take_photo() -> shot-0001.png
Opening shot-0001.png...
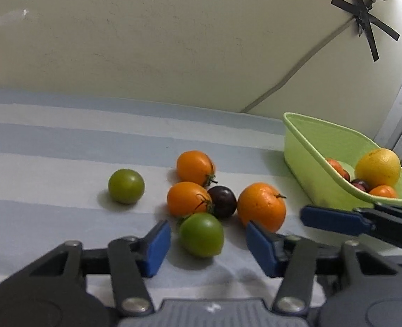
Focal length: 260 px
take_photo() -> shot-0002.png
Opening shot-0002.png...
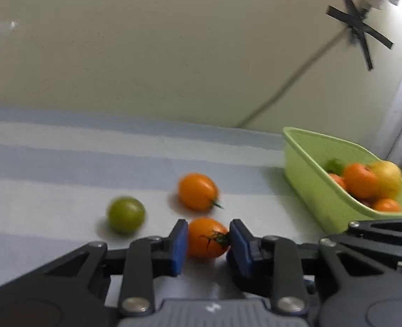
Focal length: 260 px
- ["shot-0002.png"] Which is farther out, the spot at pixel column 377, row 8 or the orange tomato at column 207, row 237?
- The spot at pixel column 377, row 8 is the more distant one.
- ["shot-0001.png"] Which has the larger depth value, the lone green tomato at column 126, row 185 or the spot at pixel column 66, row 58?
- The more distant is the spot at pixel column 66, row 58.
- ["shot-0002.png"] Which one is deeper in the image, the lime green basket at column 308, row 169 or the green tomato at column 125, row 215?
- The lime green basket is farther.
